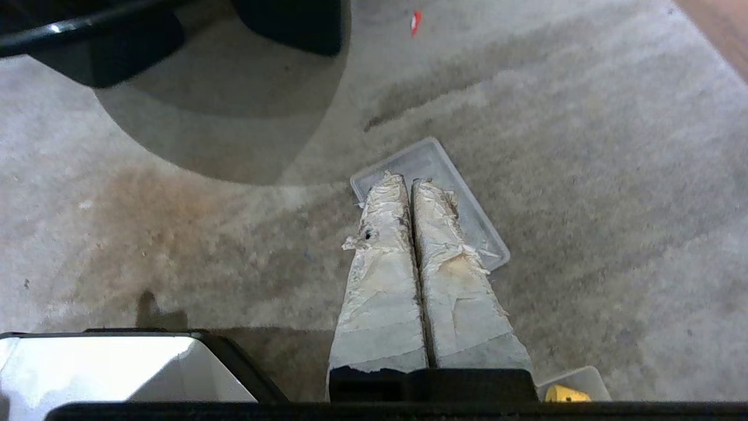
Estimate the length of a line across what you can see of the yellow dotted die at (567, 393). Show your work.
True span ≈ 5.3 cm
Opposite edges: (546, 393), (585, 393)
Apparent span = 585 - 546 = 39 px
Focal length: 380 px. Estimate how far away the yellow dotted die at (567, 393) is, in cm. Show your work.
Depth = focal length × true span / apparent span = 380 × 5.3 / 39 = 51.6 cm
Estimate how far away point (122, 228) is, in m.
0.722
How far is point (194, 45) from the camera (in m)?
0.846
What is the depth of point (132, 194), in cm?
74.3
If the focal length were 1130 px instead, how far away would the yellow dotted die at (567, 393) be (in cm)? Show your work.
Depth = focal length × true span / apparent span = 1130 × 5.3 / 39 = 153.6 cm
